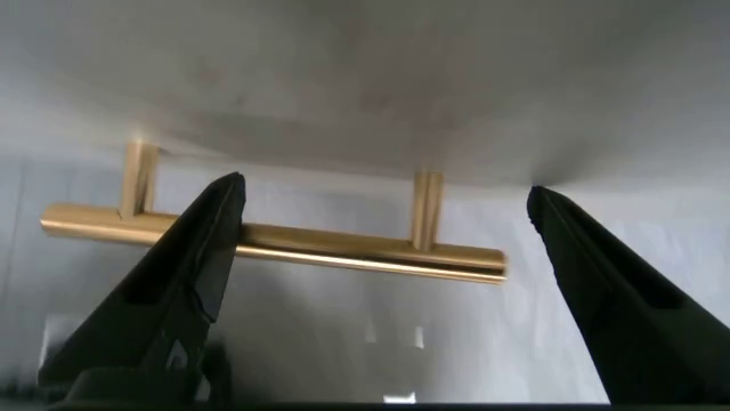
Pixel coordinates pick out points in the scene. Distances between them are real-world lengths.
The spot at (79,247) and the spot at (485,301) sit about 50.8 cm from each other.
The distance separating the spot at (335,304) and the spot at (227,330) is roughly 15.2 cm.
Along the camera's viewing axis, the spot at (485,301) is 47.6 cm out.
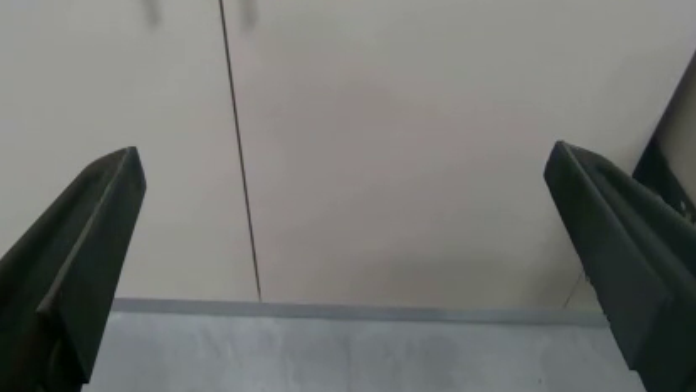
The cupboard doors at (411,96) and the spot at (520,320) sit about 41.9 cm from each other.
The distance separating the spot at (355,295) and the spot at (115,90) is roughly 33.9 cm.
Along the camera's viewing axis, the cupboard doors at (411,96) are 44.6 cm out.
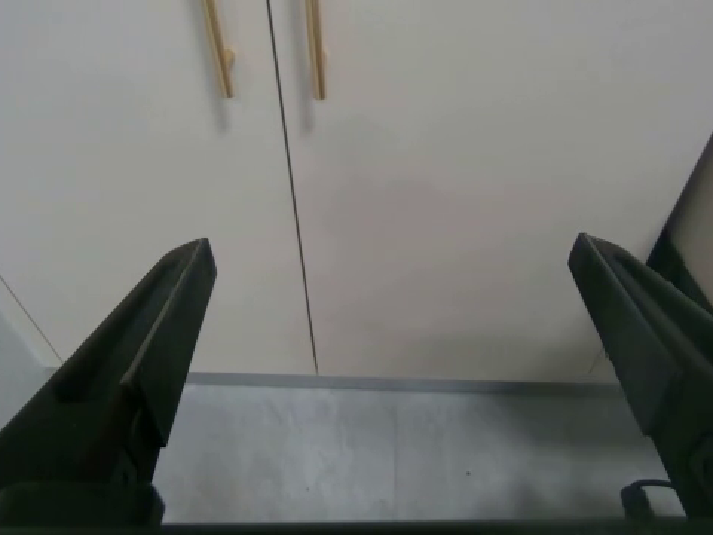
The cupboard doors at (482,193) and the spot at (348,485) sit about 42.5 cm from each other.
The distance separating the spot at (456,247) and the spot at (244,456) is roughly 42.2 cm.
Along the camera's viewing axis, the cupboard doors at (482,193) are 44.1 cm out.
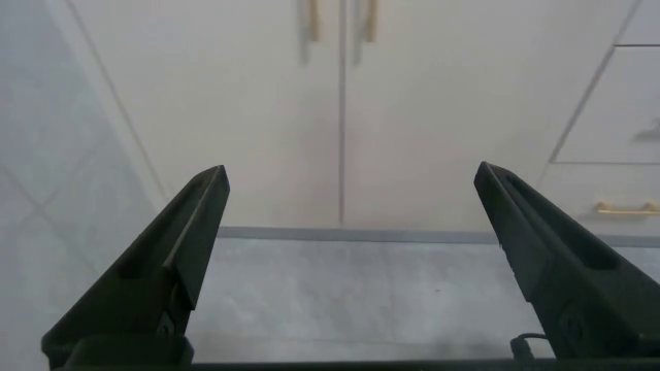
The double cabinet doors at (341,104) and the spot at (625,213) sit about 60.8 cm from each other.
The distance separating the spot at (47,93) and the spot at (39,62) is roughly 4.0 cm.
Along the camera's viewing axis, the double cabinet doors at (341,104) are 51.7 cm out.
